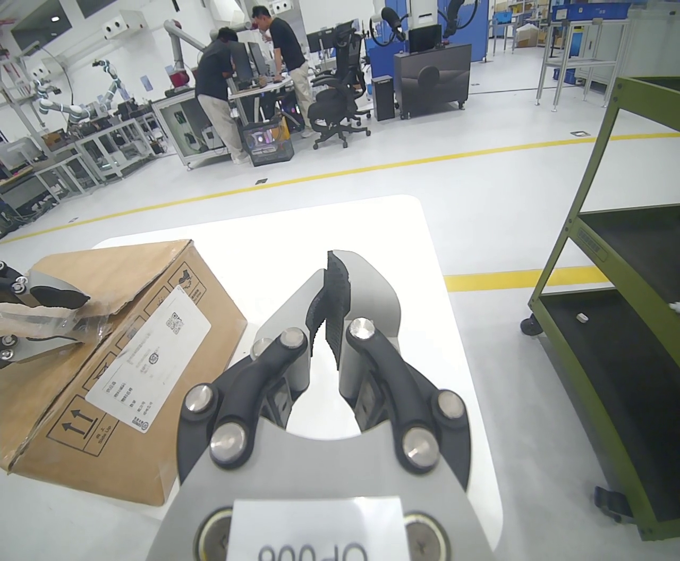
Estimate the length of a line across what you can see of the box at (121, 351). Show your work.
Actual size: about 24.5 cm
Endpoints: (80, 489), (155, 243)
Apparent size = sqrt((155 - 80)^2 + (489 - 243)^2) = 257 px
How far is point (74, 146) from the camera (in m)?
3.787
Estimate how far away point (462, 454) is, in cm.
6.0
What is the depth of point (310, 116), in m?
2.805
